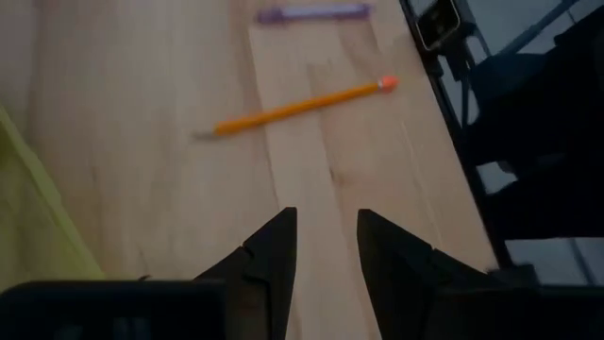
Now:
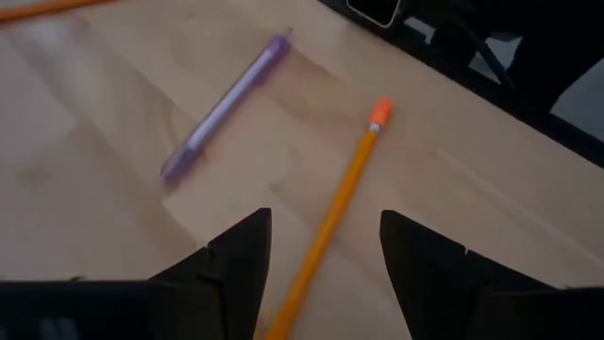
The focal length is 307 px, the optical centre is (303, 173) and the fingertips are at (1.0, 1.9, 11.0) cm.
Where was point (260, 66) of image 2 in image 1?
[345, 10]
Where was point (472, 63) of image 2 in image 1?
[452, 100]
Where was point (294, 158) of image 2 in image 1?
[329, 66]
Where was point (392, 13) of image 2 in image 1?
[434, 44]
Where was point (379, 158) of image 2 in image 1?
[370, 100]
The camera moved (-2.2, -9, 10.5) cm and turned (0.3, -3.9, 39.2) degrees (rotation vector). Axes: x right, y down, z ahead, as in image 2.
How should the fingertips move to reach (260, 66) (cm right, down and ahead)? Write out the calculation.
Match in image 1: (345, 10)
Lens distortion: small
Without the rotation = (345, 10) rotated by (-0.3, 3.9, -39.2) degrees = (253, 15)
Disparity in y = 15 - 66 = -51 px
Pixels from centre = 15 - 173 = -158 px
Depth = (focal length · move down - pixels from centre · move ahead) / disparity = (307 · (-9) - (-158) · 10.5) / (-51) = (-2763 - (-1659)) / (-51) = -1104 / (-51) = 21.6 cm
Right of the camera = (x - centre x) · depth / focal length = (260 - 303) · 21.6 / 307 = -3.0 cm
Down from the camera = (y - centre y) · depth / focal length = (66 - 173) · 21.6 / 307 = -7.5 cm
From the fingertips = (right, down, depth) - fingertips = (-3.0, -7.5, 21.6) - (1.0, 1.9, 11.0) = (-4.0, -9.4, 10.6) cm
Would closing now pinch that exact spot? no
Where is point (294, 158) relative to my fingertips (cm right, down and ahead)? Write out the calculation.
Match in image 1: (329, 66)
Lens distortion: small
Without the rotation = (329, 66) rotated by (-0.3, 3.9, -39.2) degrees = (275, 68)
Disparity in y = 68 - 158 = -90 px
Pixels from centre = 68 - 173 = -105 px
Depth = (focal length · move down - pixels from centre · move ahead) / disparity = (307 · (-9) - (-105) · 10.5) / (-90) = (-2763 - (-1102.5)) / (-90) = -1660.5 / (-90) = 18.4 cm
Right of the camera = (x - centre x) · depth / focal length = (294 - 303) · 18.4 / 307 = -0.5 cm
Down from the camera = (y - centre y) · depth / focal length = (158 - 173) · 18.4 / 307 = -0.9 cm
From the fingertips = (right, down, depth) - fingertips = (-0.5, -0.9, 18.4) - (1.0, 1.9, 11.0) = (-1.5, -2.8, 7.4) cm
Would closing now pinch that exact spot? no
